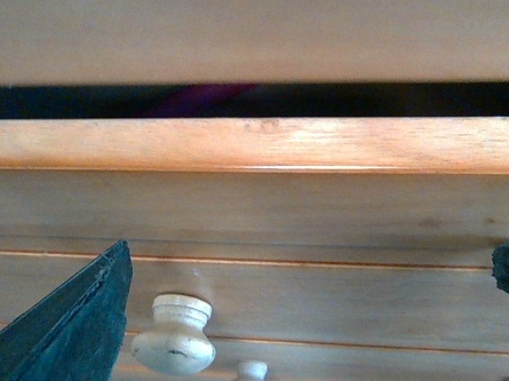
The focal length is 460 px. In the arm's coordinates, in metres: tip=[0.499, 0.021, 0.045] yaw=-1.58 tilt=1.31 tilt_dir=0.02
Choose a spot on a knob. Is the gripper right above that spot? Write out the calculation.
Knob: at (175, 347)
Spot straight below the gripper: (307, 251)
Gap right in the image ≈ -0.036 m
Gap up in the image ≈ -0.008 m
Image right, in the arm's axes = (cos(yaw), sin(yaw)) = (cos(-1.58), sin(-1.58)) = (-0.009, -1.000)
Image up, in the arm's axes = (-sin(yaw), cos(yaw)) = (1.000, -0.009)
Move = gap right × image right + gap up × image up = -0.036 × (-0.009, -1.000) + (-0.008) × (1.000, -0.009) = (-0.008, 0.036) m
Goal = tip + move = (0.499, 0.021) + (-0.008, 0.036) = (0.491, 0.057) m
Length of the move = √((-0.008)² + 0.036²) = 0.037 m
Lined up (within 0.02 m)? 0.037 ≥ 0.02, so no
